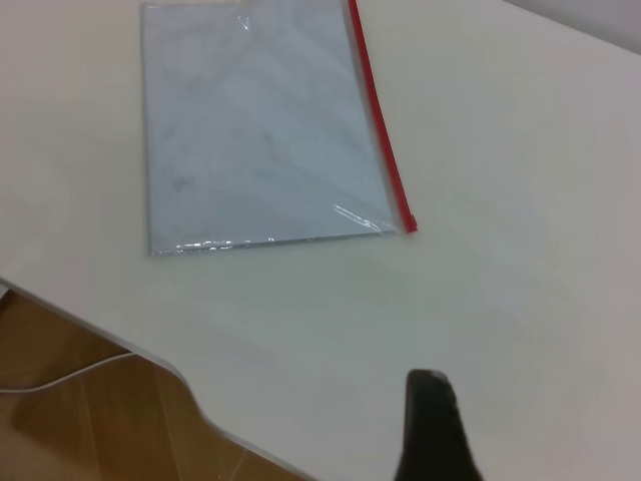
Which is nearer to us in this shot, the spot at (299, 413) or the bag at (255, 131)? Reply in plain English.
Comparing the spot at (299, 413) with the bag at (255, 131), the nearer to the camera is the spot at (299, 413).
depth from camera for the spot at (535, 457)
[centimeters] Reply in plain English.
Measured from the camera, the spot at (535, 457) is 46.4 centimeters away.
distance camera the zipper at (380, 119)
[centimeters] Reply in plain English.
From the viewpoint of this photo, the zipper at (380, 119) is 61.9 centimeters away.
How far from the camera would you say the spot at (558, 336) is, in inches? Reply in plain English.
The z-distance from the camera to the spot at (558, 336) is 20.3 inches.
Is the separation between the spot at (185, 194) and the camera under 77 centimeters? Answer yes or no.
Yes.
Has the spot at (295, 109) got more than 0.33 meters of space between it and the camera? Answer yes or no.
Yes.
